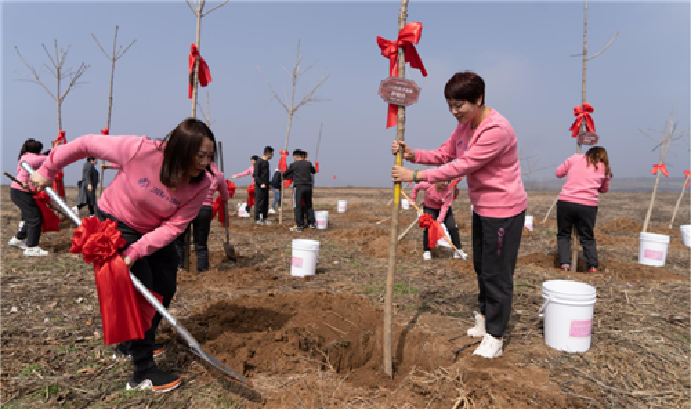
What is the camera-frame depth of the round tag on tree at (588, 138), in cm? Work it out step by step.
Edges: (576, 137), (599, 139)
Real span parallel to the image plane ≈ 31.5 cm
Span in the image = √((599 − 576)² + (139 − 137)²) = 23 px
Focal length ≈ 390 px
Distance from the camera = focal length × real span ÷ span in the image = 390 × 31.5 ÷ 23 = 534.1 cm
